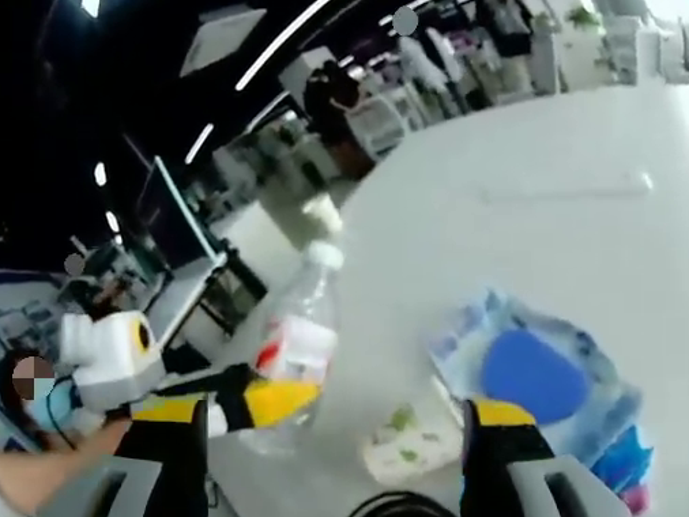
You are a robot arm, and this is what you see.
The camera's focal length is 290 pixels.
> Estimate the camera's range to point <392, 309>. Measure in cm.
38.5
> Tell me the distance between the camera and point <418, 431>. Measure in cm.
17.4
> Checking: how far is point <302, 429> from my camera right now, in cm?
30.1
> Could you estimate how far point <403, 289> is from the camera, in cm?
40.3
> please estimate depth for point <432, 320>
Measure in cm.
32.8
> From the camera's viewpoint, is point <195, 166> closer in than point <343, 104>?
No.
